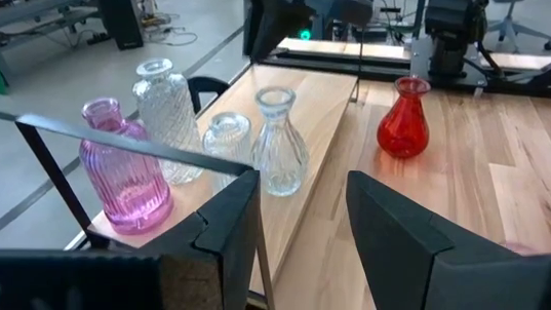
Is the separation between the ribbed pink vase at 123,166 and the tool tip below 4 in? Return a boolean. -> false
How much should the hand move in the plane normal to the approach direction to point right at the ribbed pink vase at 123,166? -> left by 5.8 in, down by 3.0 in
